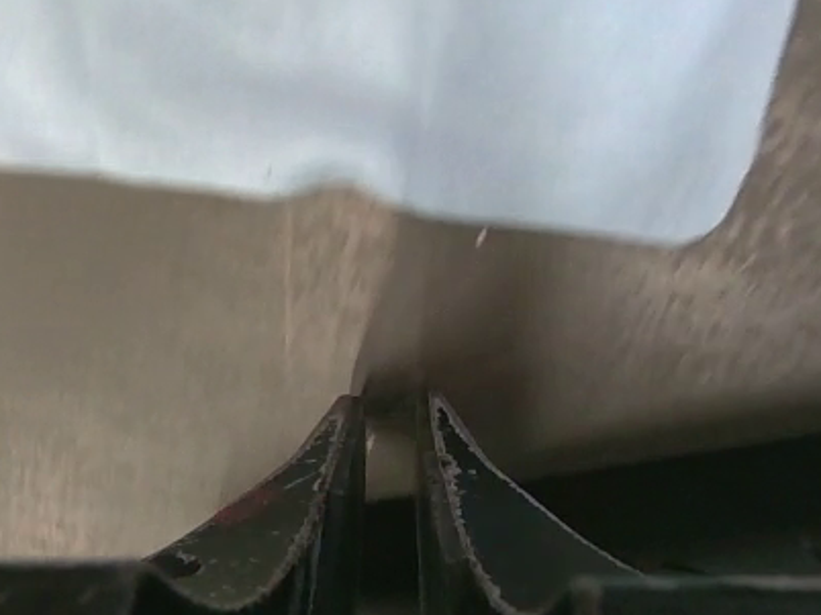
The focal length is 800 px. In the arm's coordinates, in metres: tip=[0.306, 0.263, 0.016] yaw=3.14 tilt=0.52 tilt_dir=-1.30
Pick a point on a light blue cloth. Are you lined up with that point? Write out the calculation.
Light blue cloth: pixel (480, 13)
Going straight down, the gripper lands at: (392, 402)
Gap right in the image ≈ 0.014 m
Gap up in the image ≈ 0.070 m
Image right, in the arm's axes = (cos(yaw), sin(yaw)) = (cos(3.14), sin(3.14)) = (-1.000, 0.002)
Image up, in the arm's axes = (-sin(yaw), cos(yaw)) = (-0.002, -1.000)
Move = gap right * image right + gap up * image up = 0.014 * (-1.000, 0.002) + 0.070 * (-0.002, -1.000) = (-0.014, -0.070) m
New position = tip + move = (0.306, 0.263) + (-0.014, -0.070) = (0.292, 0.193) m
Length of the move = sqrt((-0.014)^2 + (-0.070)^2) = 0.071 m
Lined up (within 0.02 m)? 0.071 >= 0.02, so no
